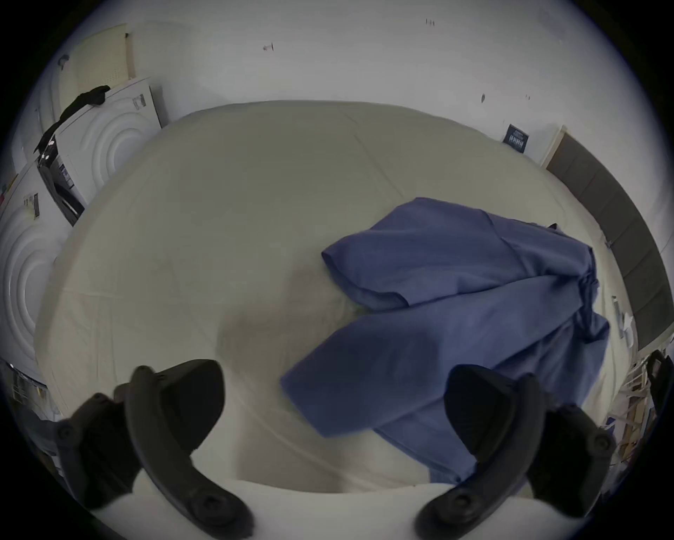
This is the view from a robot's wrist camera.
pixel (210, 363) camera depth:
7 centimetres
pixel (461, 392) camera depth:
6 centimetres
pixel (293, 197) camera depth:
22 centimetres
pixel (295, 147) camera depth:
29 centimetres
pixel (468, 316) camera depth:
14 centimetres
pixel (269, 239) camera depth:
18 centimetres
